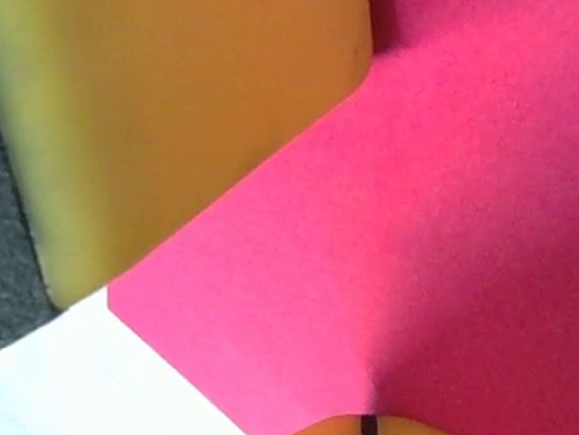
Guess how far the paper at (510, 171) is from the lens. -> 66 mm
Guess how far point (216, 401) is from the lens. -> 125 mm
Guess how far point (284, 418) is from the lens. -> 111 mm
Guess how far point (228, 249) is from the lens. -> 107 mm
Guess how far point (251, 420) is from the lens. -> 118 mm
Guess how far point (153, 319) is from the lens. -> 133 mm
